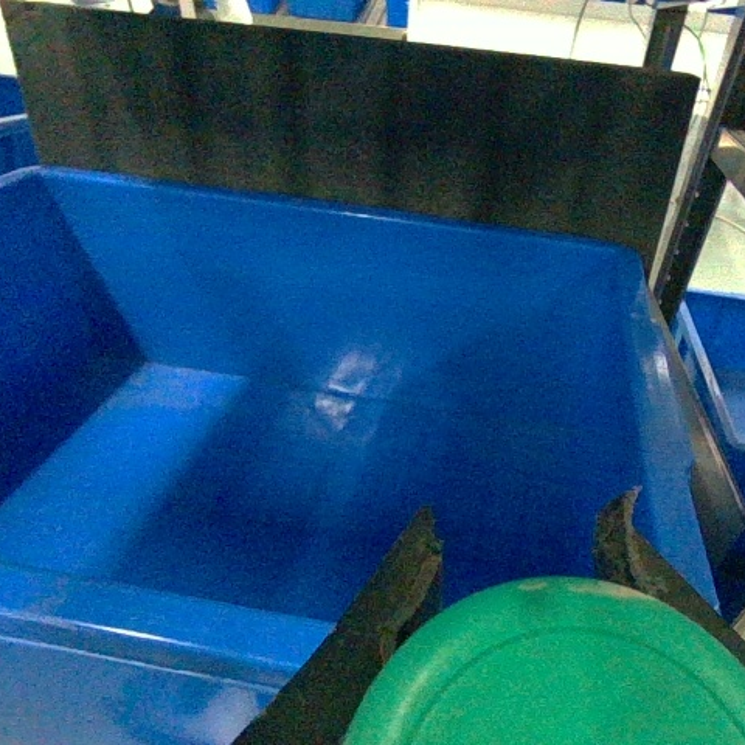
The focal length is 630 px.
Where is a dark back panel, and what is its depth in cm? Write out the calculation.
Position in the image: (345, 126)
Opposite edges: (19, 79), (674, 173)
Size in pixels = √((674 - 19)² + (173 - 79)²) = 662 px
Actual size ≈ 46.8 cm
Distance = focal length · actual size / size in pixels = 630 · 46.8 / 662 = 44.5 cm
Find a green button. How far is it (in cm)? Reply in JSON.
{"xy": [576, 675], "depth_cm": 6.3}
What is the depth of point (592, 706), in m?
0.061
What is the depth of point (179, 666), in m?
0.177
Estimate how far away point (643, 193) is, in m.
0.422
